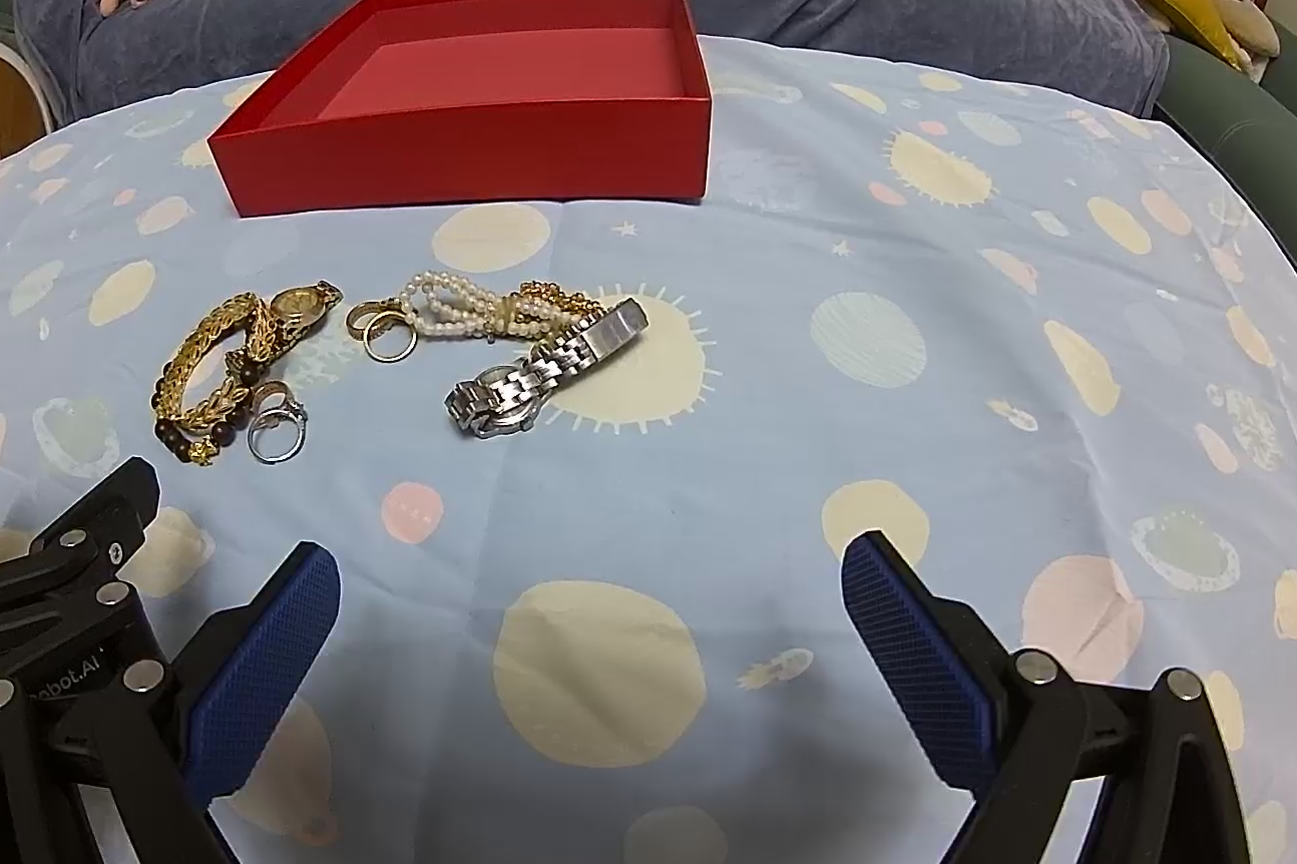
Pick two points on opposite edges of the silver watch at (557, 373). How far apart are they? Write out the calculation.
Actual size ~ 6.9 cm
Edge pixels: (457, 424), (643, 330)
Apparent size = sqrt((643 - 457)**2 + (424 - 330)**2) = 208 px
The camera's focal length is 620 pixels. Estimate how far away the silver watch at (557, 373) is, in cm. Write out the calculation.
Distance from the camera = focal length * actual size / apparent size = 620 * 6.9 / 208 = 20.6 cm
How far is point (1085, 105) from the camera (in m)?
0.374
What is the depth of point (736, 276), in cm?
23.7
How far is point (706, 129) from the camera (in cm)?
24.0
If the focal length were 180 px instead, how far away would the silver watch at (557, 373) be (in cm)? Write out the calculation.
Distance from the camera = focal length * actual size / apparent size = 180 * 6.9 / 208 = 6.0 cm
